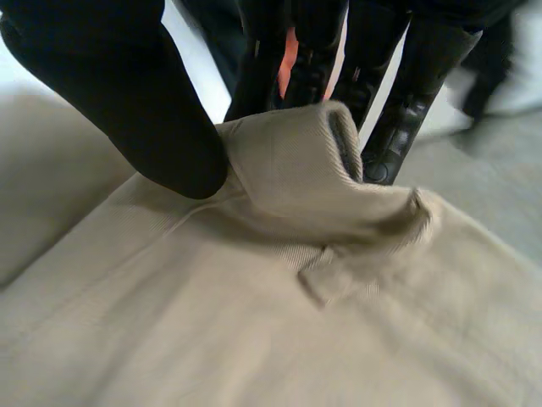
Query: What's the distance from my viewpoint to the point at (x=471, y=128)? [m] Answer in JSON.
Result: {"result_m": 0.792}
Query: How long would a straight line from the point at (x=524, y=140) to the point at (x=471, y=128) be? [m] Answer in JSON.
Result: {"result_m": 0.114}
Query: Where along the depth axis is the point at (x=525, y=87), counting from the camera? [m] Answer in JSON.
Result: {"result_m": 0.716}
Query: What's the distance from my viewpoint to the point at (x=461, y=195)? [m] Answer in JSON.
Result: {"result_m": 0.699}
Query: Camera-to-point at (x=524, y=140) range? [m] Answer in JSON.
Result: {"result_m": 0.708}
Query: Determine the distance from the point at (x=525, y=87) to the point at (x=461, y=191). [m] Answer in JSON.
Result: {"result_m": 0.268}
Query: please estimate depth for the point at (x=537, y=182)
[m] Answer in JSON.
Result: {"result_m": 0.640}
